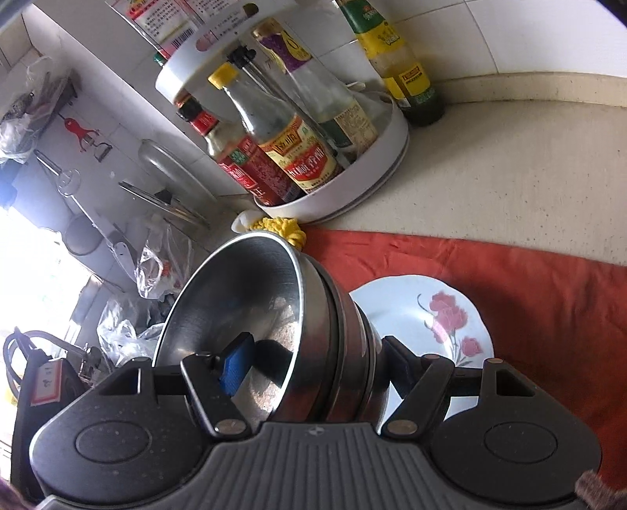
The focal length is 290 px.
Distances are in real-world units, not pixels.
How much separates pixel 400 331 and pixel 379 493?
8.50 inches

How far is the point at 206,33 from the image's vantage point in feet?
0.776

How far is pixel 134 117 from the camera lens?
0.523 m

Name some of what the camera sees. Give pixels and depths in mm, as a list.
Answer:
- plate (404, 302): 249 mm
- cloth (549, 294): 178 mm
- bowls (251, 314): 174 mm
- bottles (298, 157): 344 mm

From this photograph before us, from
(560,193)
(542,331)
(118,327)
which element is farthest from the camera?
(118,327)

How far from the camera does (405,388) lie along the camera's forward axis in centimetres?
10.1

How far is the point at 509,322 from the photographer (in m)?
0.193

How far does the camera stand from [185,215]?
578 millimetres

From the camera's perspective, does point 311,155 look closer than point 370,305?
No

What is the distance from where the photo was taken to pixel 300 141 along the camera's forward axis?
0.332 m

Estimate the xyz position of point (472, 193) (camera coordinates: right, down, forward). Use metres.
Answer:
(0.177, -0.090, 0.289)

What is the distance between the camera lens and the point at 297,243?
404 mm

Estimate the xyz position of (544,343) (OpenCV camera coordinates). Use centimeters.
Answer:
(17.1, 5.3, 16.4)

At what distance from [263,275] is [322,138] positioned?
0.274 meters

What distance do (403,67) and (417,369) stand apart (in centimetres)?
42.3

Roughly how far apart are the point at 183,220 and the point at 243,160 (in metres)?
0.320

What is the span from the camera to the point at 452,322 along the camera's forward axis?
0.666 feet

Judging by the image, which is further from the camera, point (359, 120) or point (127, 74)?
point (127, 74)
